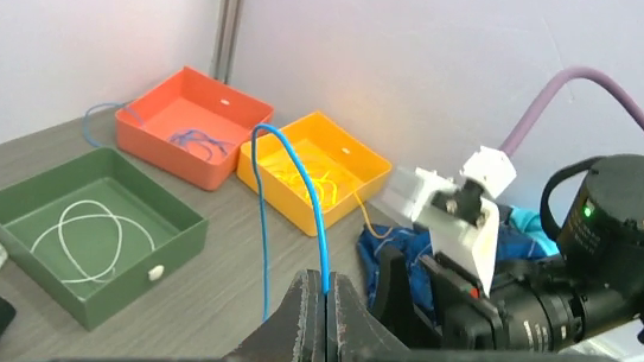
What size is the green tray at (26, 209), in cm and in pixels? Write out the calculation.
Actual size ≈ 19.2 cm
Edge pixels: (29, 274), (149, 178)
Size in pixels = √((149 − 29)² + (274 − 178)²) = 154 px
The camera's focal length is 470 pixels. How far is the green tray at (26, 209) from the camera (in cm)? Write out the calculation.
Depth = focal length × actual size / size in pixels = 470 × 19.2 / 154 = 58.6 cm
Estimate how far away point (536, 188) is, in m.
0.706
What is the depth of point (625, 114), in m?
0.596
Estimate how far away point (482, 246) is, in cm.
24.4
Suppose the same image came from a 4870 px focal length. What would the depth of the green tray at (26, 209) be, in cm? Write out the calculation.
Depth = focal length × actual size / size in pixels = 4870 × 19.2 / 154 = 607.2 cm
